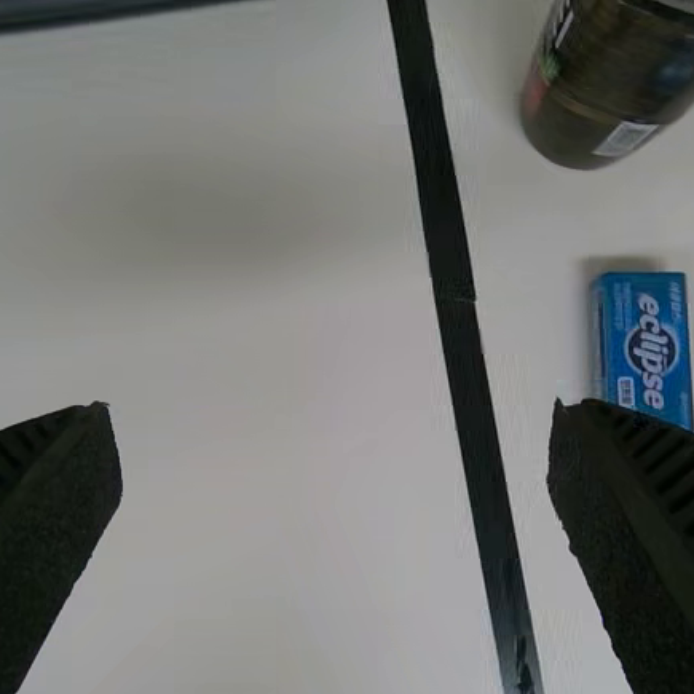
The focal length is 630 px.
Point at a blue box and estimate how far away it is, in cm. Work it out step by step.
Location: (642, 327)
Opposite edges: (594, 353), (690, 350)
Size in the image = √((690 − 594)² + (353 − 350)²) = 96 px
Real size ≈ 4.1 cm
Depth = focal length × real size ÷ size in the image = 630 × 4.1 ÷ 96 = 26.9 cm
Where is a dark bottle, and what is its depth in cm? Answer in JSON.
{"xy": [621, 67], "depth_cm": 22.0}
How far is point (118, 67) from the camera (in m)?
0.31
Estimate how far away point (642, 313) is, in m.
0.28
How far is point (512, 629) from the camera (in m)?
0.28
